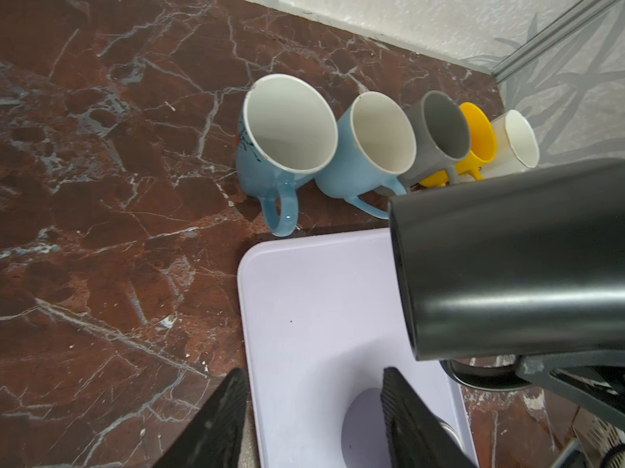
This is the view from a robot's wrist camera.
Let me know the depth of pixel (128, 80). Answer in mm. -> 263 mm
How much distance separates the camera from pixel (120, 204) in mm? -> 238 mm
Does pixel (618, 291) fall at a range of less than 220 mm from the camera? Answer yes or no. -> yes
